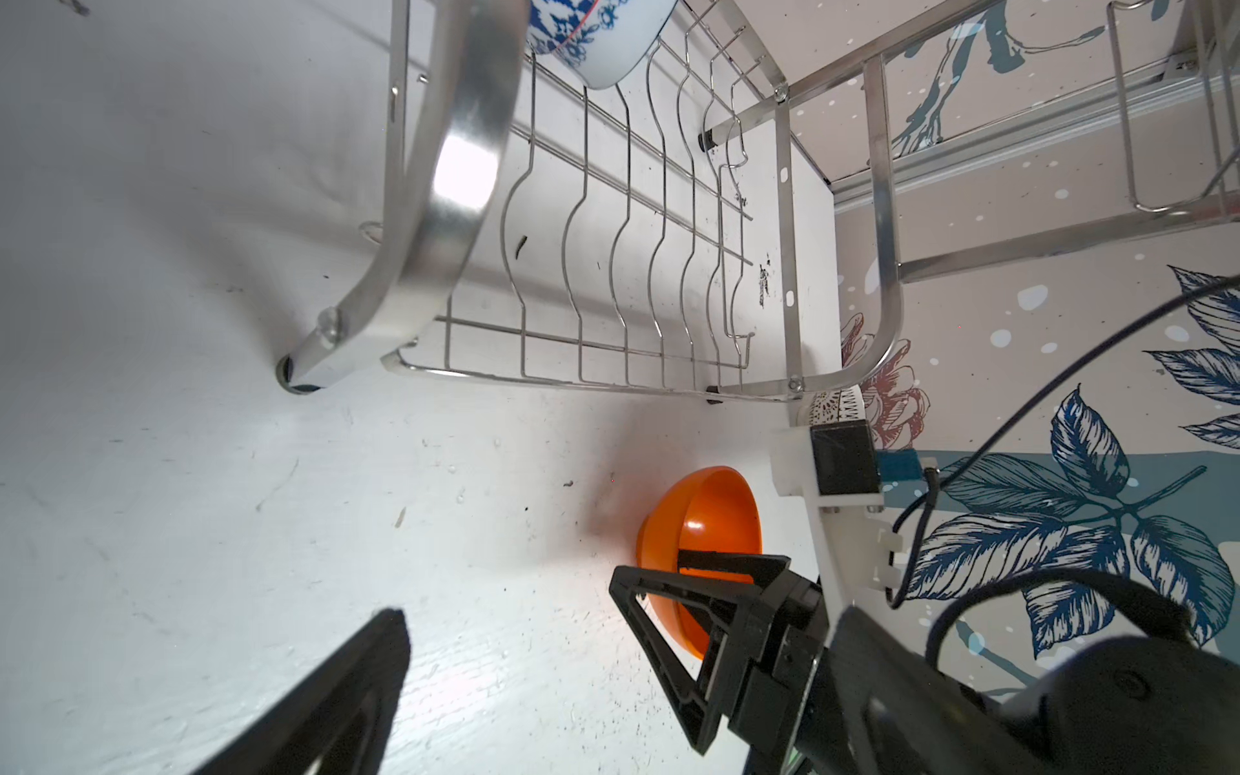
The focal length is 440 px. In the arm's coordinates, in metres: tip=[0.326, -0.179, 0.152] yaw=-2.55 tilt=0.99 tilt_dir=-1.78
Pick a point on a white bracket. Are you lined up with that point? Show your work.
White bracket: pixel (828, 537)
Spot straight below the gripper: (371, 544)
Error right in the image ≈ 0.147 m
Error up in the image ≈ -0.001 m
Image right, in the arm's axes = (cos(yaw), sin(yaw)) = (cos(-2.55), sin(-2.55)) = (-0.830, -0.558)
Image up, in the arm's axes = (-sin(yaw), cos(yaw)) = (0.558, -0.830)
Move = error right × image right + error up × image up = 0.147 × (-0.830, -0.558) + (-0.001) × (0.558, -0.830) = (-0.123, -0.081) m
Goal = tip + move = (0.326, -0.179) + (-0.123, -0.081) = (0.203, -0.260) m
Distance to move = √((-0.123)² + (-0.081)²) = 0.147 m
Lined up (within 0.02 m)? 0.147 ≥ 0.02, so no
